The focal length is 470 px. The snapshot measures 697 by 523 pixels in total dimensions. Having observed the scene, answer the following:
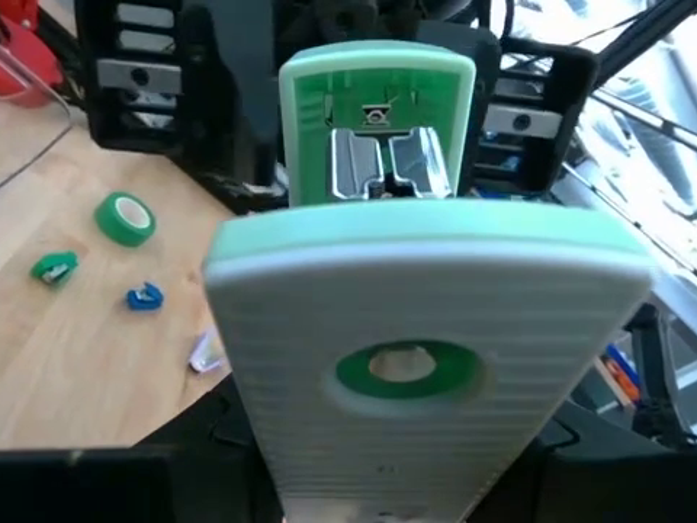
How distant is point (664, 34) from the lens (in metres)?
0.67

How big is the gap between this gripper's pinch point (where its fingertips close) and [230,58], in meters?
0.09

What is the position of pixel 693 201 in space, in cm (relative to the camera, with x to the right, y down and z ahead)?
(281.3, -49.1, 402.1)

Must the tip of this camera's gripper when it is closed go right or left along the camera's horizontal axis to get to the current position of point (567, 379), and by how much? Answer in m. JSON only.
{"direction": "right", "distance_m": 0.024}

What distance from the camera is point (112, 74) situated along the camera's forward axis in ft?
0.53

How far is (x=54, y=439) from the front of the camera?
0.32 metres

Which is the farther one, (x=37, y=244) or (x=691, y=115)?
(x=691, y=115)

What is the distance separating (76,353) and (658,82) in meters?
4.45

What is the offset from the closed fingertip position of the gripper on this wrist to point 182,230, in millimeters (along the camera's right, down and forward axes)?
(-223, -61, 500)

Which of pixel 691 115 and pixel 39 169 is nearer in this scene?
pixel 39 169

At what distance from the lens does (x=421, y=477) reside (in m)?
0.07

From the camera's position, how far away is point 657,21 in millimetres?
665

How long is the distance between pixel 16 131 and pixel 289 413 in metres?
0.56

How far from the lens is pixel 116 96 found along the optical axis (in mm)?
169

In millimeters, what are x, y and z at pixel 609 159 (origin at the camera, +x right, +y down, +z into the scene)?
(2218, -873, 4162)

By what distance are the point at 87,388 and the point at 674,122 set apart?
441.9cm

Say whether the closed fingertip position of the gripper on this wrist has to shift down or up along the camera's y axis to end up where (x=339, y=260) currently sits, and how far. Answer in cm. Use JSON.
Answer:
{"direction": "up", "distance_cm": 2.0}

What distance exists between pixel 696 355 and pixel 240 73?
5.05 metres

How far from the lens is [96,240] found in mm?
472

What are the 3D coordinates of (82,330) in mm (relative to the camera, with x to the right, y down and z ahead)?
(-231, 60, 390)

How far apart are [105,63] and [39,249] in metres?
0.32

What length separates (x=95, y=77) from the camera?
0.532 feet

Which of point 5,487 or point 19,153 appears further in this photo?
point 19,153

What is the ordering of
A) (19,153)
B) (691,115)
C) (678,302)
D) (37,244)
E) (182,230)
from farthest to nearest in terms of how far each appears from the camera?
(678,302)
(691,115)
(182,230)
(19,153)
(37,244)

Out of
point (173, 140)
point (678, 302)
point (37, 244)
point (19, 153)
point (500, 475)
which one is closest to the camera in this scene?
point (500, 475)

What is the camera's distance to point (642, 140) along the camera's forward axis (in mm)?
4048
